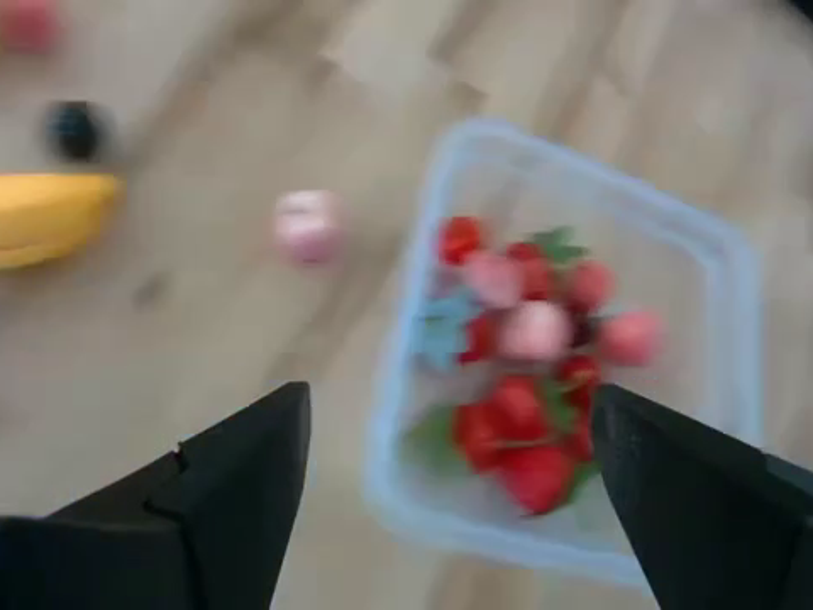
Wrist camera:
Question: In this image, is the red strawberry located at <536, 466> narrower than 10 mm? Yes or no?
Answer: No

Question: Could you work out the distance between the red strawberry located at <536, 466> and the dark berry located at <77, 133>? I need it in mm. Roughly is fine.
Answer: My estimate is 241 mm.

